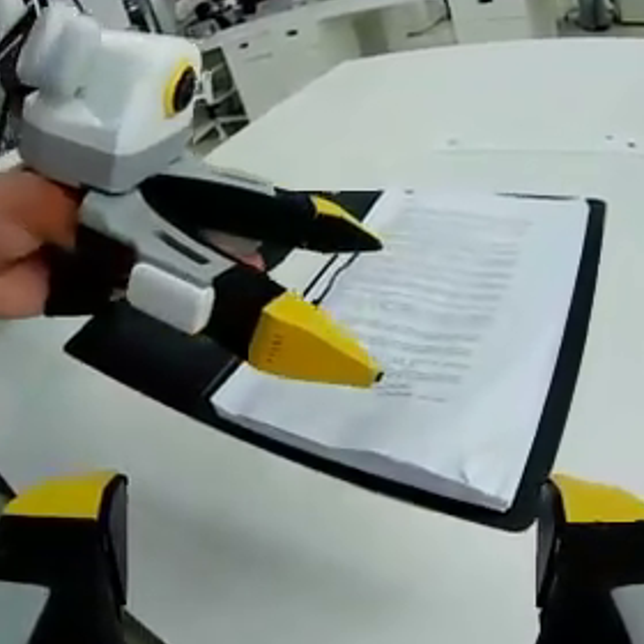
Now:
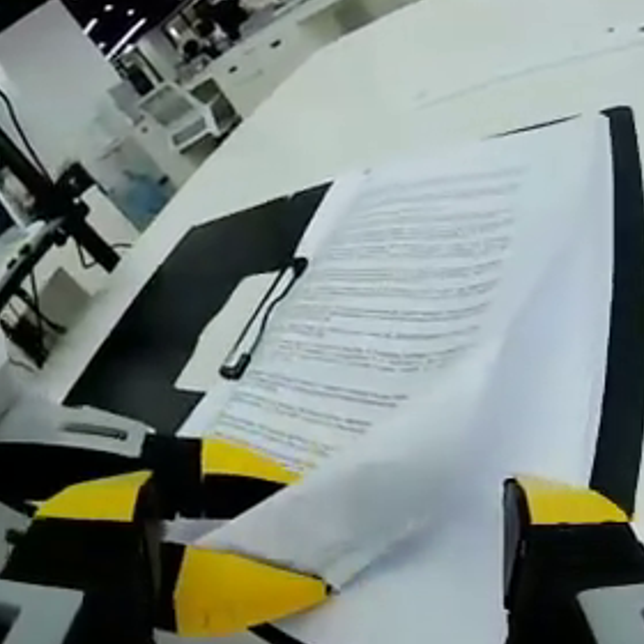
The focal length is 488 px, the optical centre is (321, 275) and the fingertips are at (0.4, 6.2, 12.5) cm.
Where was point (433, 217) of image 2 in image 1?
[459, 241]
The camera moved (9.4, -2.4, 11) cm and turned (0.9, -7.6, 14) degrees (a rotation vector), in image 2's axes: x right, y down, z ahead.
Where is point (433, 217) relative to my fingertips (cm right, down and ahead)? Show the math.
In image 1: (459, 241)
Lens distortion: small
With the camera's turn undone = (459, 241) rotated by (-0.9, 7.6, -14) degrees = (519, 205)
Disparity in x = 519 - 433 = 86 px
Pixels from centre = 519 - 321 = 198 px
Depth = (focal length * move right - pixels from centre * move ahead) / disparity = (488 * 9.4 - 198 * 11) / 86 = (4587.2 - 2178) / 86 = 2409.2 / 86 = 28.0 cm
Right of the camera: about 6.6 cm
Down from the camera: about -3.4 cm
Offset = (right, down, depth) - fingertips = (6.6, -3.4, 28.0) - (0.4, 6.2, 12.5) = (6.2, -9.6, 15.5) cm
Between the fingers? no
